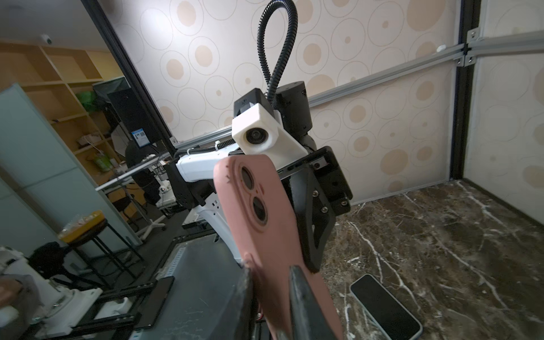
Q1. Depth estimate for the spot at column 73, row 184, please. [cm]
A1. 203.8 centimeters from the camera.

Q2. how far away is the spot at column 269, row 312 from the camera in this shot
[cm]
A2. Depth: 9.3 centimeters.

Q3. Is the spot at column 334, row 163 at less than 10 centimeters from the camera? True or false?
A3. False.

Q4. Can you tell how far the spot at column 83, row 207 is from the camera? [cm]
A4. It's about 214.6 centimeters away.

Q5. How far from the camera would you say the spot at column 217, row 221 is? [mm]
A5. About 481 millimeters.

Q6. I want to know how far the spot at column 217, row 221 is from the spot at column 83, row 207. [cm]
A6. About 261.2 centimeters, straight-line.

